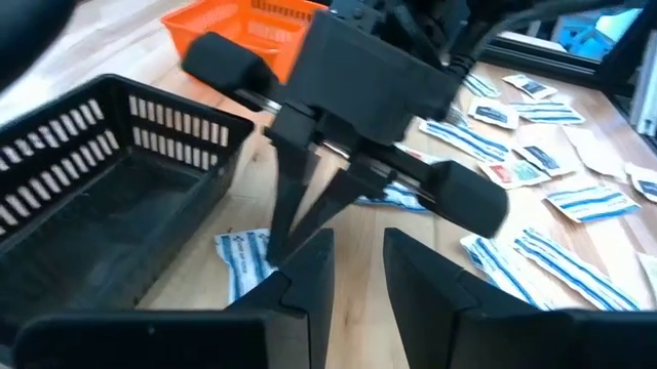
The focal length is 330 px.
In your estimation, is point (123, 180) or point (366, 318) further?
point (123, 180)

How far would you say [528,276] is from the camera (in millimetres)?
235

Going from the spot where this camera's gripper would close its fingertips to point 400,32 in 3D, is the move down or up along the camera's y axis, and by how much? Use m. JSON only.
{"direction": "up", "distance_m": 0.093}

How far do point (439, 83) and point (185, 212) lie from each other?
0.141 metres

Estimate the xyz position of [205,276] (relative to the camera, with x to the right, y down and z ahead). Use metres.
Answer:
(-0.074, 0.053, 0.197)

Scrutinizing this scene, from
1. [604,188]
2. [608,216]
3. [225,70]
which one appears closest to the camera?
[225,70]

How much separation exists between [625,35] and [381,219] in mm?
494

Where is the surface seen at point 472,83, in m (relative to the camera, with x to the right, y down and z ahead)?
(0.190, -0.140, 0.443)

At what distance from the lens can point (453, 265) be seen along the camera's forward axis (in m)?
0.077

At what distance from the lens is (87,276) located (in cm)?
18.4

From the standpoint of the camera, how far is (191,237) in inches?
8.37

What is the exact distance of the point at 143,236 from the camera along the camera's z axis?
0.208 meters

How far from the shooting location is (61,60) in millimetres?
328

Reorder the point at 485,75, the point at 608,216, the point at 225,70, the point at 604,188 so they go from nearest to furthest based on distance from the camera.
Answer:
1. the point at 225,70
2. the point at 608,216
3. the point at 604,188
4. the point at 485,75

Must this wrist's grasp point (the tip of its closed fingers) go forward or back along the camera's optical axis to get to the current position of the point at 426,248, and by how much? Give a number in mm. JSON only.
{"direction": "back", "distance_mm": 21}

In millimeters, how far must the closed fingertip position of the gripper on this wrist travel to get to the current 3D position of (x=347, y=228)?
131

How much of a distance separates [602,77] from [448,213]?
0.515m

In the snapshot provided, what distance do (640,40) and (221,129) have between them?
57.3 centimetres

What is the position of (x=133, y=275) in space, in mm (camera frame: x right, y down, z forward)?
(-90, 40, 151)

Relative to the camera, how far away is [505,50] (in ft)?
1.668

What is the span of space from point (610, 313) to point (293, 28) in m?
0.439

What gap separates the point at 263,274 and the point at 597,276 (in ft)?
0.794

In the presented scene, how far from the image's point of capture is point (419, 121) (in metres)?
0.355

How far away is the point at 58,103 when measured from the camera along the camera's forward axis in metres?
0.200

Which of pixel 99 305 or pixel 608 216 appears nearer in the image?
pixel 99 305

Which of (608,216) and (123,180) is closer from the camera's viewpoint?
(123,180)

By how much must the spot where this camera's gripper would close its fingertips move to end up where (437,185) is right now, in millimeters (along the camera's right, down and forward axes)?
(45, -21, 61)
